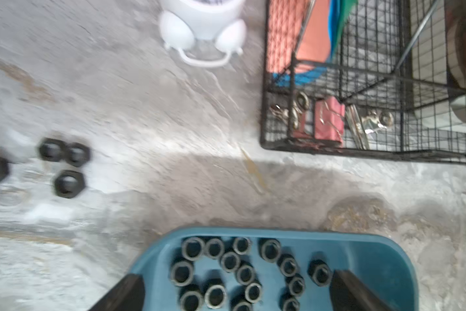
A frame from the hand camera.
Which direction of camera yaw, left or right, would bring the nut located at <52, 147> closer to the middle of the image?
left
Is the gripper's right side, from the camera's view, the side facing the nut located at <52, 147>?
no
